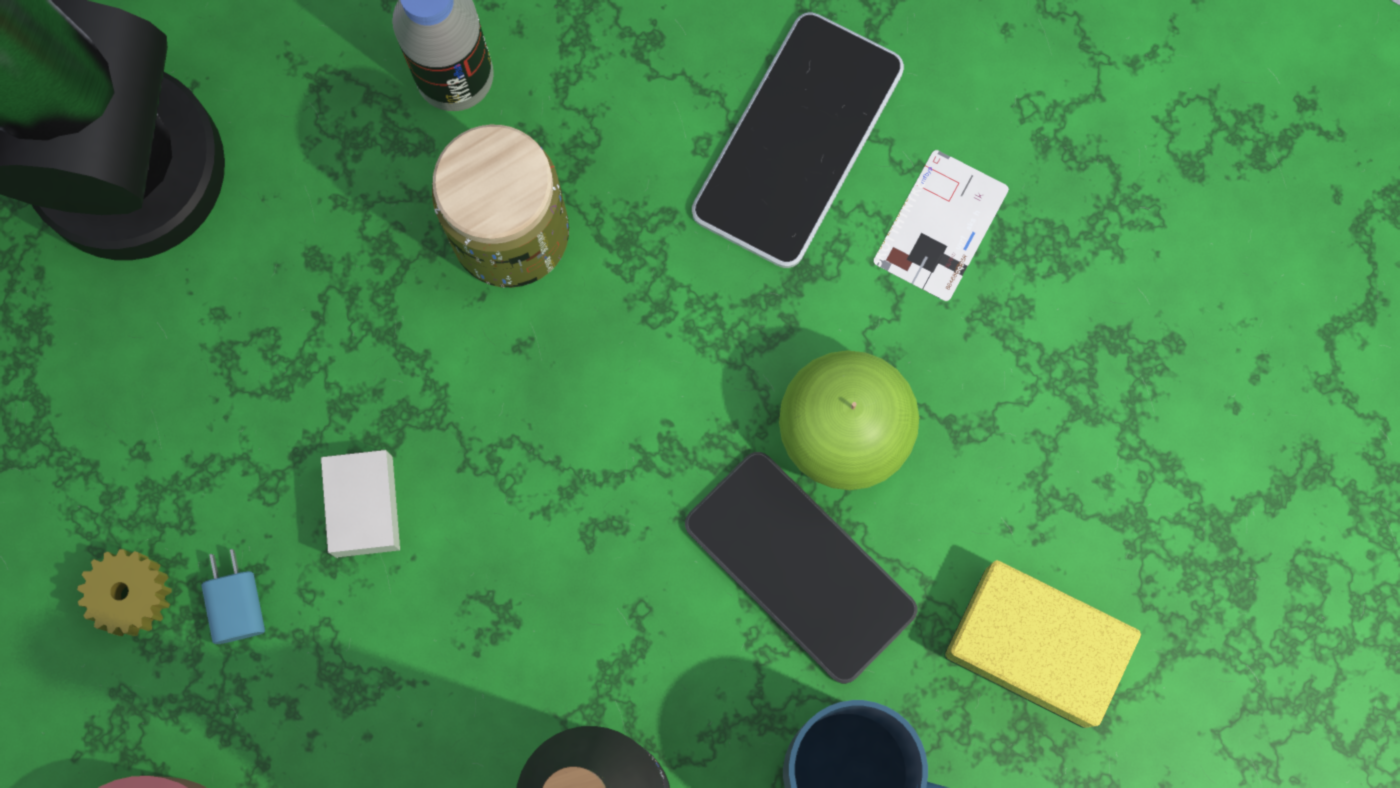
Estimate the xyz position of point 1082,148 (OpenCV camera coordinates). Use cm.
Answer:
(24.5, -15.7, 128.2)

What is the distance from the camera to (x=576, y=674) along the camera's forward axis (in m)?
1.218

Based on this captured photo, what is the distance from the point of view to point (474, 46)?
3.994 feet

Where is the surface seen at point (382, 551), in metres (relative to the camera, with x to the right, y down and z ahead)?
(-0.195, 0.097, 1.231)

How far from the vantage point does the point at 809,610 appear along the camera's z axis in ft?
3.990

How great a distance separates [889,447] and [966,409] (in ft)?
0.305

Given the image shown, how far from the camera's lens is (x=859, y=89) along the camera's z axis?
50.51 inches

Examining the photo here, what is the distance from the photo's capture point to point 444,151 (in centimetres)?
117.1

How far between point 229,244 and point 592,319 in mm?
237

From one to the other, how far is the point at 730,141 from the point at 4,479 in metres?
0.501

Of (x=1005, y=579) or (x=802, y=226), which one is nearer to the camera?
(x=1005, y=579)

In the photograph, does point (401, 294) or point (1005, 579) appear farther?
point (401, 294)

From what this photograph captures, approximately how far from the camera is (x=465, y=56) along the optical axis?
1215mm

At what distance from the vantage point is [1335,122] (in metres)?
1.284

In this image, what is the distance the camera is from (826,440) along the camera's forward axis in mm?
1173

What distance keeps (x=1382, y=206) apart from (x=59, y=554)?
33.75 inches

